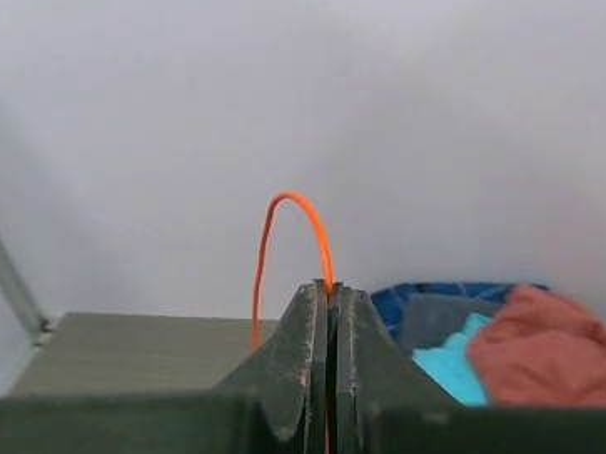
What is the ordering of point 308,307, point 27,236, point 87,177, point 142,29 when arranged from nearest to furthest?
point 308,307 < point 142,29 < point 87,177 < point 27,236

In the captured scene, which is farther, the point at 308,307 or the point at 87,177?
the point at 87,177

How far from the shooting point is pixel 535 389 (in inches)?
26.23

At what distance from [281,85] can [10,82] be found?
1.109 ft

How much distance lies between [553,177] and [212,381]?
51.4 centimetres

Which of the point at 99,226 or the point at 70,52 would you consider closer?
the point at 70,52

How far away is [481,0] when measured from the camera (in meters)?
0.606

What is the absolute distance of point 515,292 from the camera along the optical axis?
0.751m

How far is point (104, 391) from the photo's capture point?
0.918 meters

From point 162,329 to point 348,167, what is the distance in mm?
411

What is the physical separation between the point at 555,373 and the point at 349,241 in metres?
0.298

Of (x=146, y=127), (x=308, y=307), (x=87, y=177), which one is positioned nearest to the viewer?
(x=308, y=307)

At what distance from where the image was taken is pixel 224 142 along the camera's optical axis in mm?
785

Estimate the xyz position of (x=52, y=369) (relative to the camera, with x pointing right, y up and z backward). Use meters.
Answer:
(-0.361, -0.207, -0.971)

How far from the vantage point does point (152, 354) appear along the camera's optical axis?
956 millimetres

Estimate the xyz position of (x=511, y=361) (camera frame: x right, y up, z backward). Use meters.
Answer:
(0.220, -0.142, -0.675)

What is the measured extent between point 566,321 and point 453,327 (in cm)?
13.2

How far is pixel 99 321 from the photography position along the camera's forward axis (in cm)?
103.4

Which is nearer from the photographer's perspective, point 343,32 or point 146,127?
point 343,32

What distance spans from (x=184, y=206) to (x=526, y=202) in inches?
16.98

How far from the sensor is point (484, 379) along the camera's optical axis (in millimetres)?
685

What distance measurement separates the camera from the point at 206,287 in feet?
3.145

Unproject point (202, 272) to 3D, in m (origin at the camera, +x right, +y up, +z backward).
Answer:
(-0.141, -0.065, -0.939)
